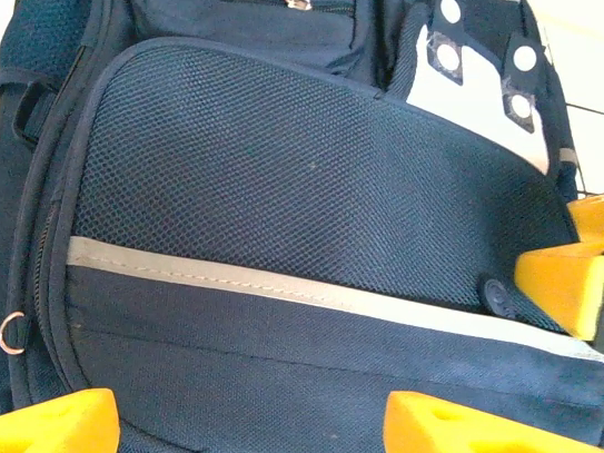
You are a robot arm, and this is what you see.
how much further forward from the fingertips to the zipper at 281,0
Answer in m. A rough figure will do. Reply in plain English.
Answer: The gripper's remaining advance to be level with the zipper at 281,0 is 0.19 meters.
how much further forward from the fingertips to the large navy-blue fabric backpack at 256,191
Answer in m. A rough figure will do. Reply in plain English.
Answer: The gripper's remaining advance to be level with the large navy-blue fabric backpack at 256,191 is 0.09 meters.
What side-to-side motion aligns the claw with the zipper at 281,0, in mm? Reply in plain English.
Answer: The lateral shift required before the jaws line up with the zipper at 281,0 is 16 millimeters right.
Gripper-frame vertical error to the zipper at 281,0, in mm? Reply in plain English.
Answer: The up/down move of the end effector in its own frame that lines it up with the zipper at 281,0 is 88 millimeters up.
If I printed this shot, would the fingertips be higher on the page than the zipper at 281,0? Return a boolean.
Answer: False.
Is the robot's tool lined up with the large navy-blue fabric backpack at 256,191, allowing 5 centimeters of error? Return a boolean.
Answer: true
